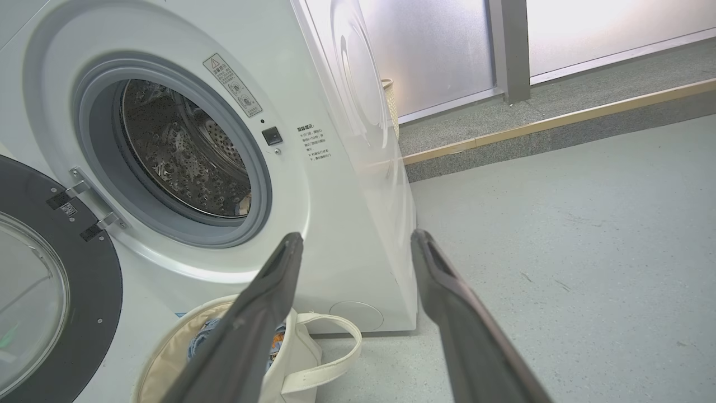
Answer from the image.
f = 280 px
### Which one's further back, the spot at 622,64 or the spot at 141,26?
The spot at 622,64.

### How far from the camera would you say the spot at 221,233 is?
52.8 cm.

### How long would a straight line from the spot at 344,257 to the spot at 622,64 be?
140.0 cm.

### What's the range from the camera to the spot at 468,112?
120.0 cm.

